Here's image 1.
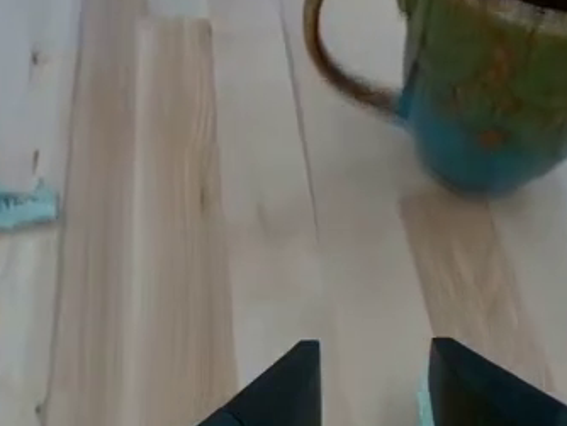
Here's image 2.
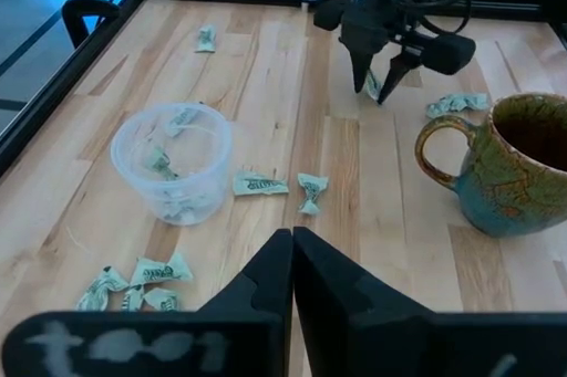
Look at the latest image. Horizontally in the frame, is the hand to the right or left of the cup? right
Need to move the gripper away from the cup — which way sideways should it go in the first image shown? left
